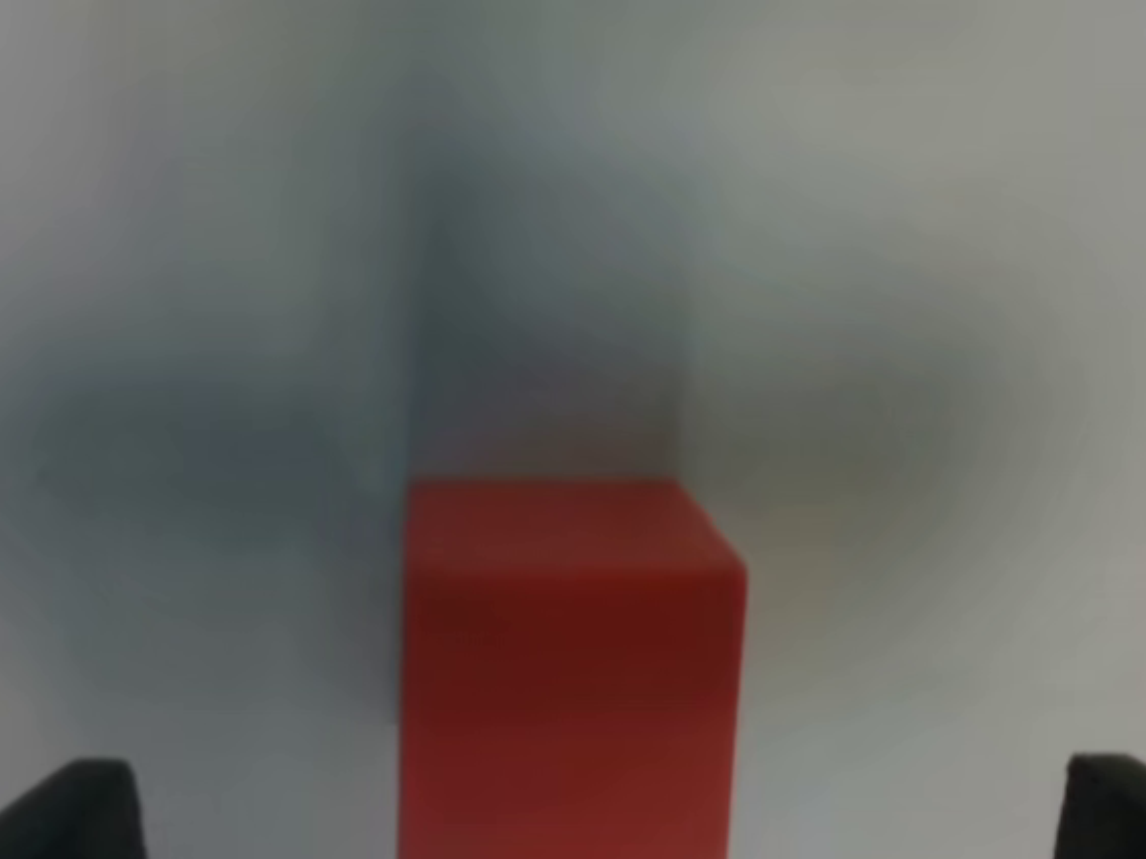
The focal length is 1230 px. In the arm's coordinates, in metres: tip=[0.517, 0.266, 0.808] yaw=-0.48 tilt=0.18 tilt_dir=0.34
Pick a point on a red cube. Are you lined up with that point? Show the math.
Red cube: pixel (564, 682)
Spot straight below the gripper: (594, 714)
Offset right in the picture: about -0.003 m
Offset up in the picture: about 0.004 m
Picture right, in the arm's axes = (cos(yaw), sin(yaw)) = (cos(-0.48), sin(-0.48)) = (0.887, -0.462)
Picture up, in the arm's axes = (-sin(yaw), cos(yaw)) = (0.462, 0.887)
Move = offset right * picture right + offset up * picture up = -0.003 * (0.887, -0.462) + 0.004 * (0.462, 0.887) = (-0.001, 0.005) m
Target = tip + move = (0.517, 0.266) + (-0.001, 0.005) = (0.516, 0.271) m
Distance to move = sqrt((-0.001)^2 + 0.005^2) = 0.005 m
Lined up (within 0.02 m)? 0.005 < 0.02, so yes
